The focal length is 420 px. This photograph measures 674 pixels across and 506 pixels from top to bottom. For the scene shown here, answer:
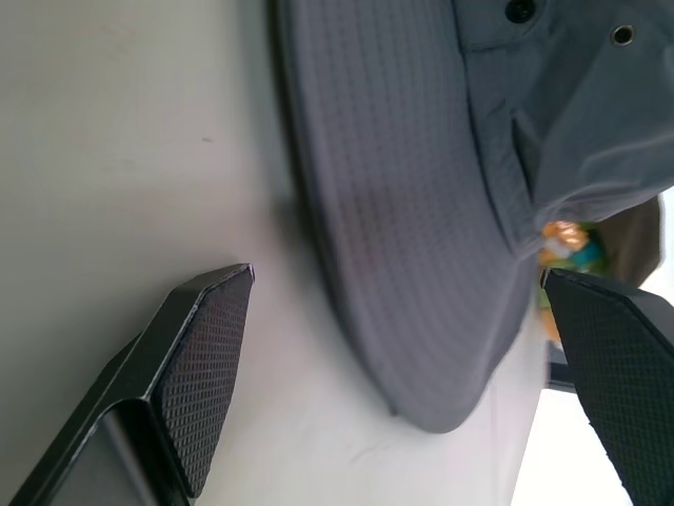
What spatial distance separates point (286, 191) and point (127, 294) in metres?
0.04

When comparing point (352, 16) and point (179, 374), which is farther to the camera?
point (352, 16)

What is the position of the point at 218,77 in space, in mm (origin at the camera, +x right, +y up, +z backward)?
(-25, 39, -92)

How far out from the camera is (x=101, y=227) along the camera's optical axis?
0.08m

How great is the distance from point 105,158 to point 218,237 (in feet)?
0.09

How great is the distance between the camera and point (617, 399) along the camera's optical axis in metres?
0.07

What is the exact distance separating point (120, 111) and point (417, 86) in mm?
93

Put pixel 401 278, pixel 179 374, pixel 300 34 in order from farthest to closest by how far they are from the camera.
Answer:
pixel 401 278 → pixel 300 34 → pixel 179 374

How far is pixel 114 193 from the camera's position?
7.7 centimetres

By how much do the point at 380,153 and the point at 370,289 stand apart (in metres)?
0.04

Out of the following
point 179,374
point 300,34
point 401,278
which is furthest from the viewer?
point 401,278

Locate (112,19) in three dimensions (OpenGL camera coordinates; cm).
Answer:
(-4.0, 4.2, -7.4)

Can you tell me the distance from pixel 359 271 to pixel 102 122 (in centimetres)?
7.0

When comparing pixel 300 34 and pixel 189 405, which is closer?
pixel 189 405

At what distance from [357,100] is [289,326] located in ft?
0.20

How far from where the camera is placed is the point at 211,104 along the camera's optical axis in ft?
0.30

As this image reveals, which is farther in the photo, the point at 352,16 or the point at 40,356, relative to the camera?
the point at 352,16

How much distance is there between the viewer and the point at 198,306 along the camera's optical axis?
0.07 metres

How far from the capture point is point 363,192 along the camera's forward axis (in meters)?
0.11

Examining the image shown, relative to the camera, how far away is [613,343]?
74 millimetres

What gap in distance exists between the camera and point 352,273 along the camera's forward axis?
0.372 feet

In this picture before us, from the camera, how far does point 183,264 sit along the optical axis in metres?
0.09

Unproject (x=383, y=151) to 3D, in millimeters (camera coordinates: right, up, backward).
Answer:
(15, 29, -120)
